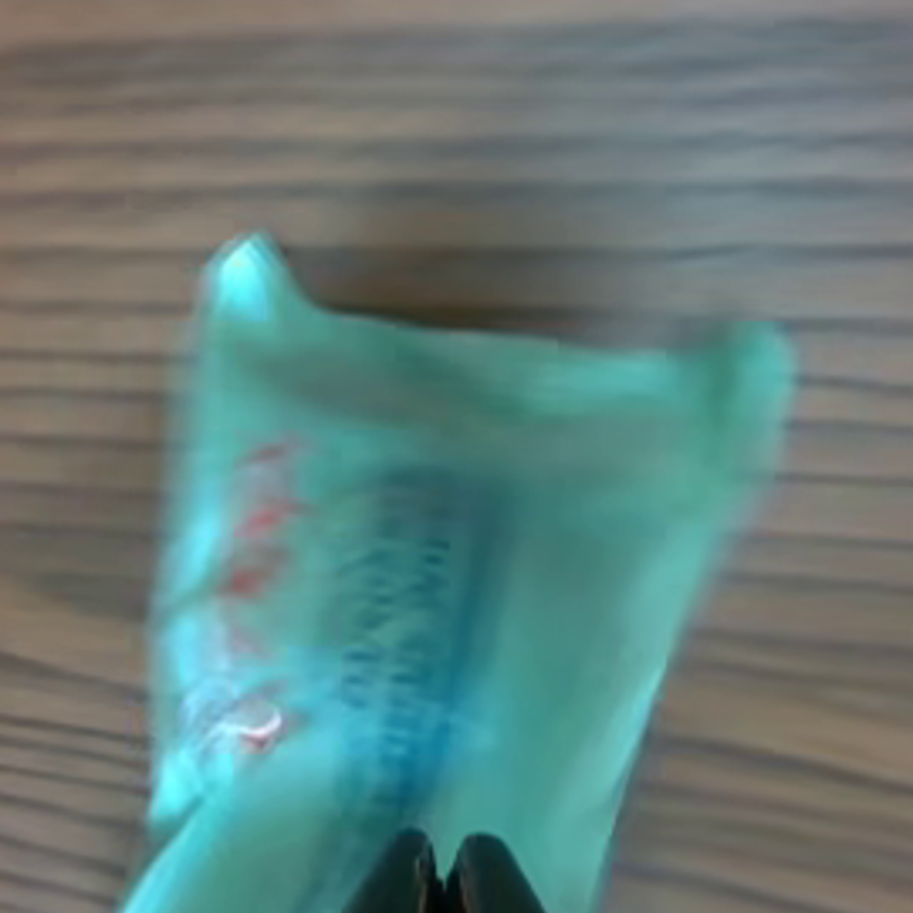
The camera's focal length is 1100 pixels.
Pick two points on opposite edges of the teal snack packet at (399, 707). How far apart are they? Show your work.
Actual size: about 7.4 cm
Opposite edges: (156, 644), (631, 768)
Size in the image = sqrt((631 - 156)^2 + (768 - 644)^2) = 491 px
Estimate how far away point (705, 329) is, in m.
0.16
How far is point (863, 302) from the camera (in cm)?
15.7
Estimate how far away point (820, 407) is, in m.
0.16
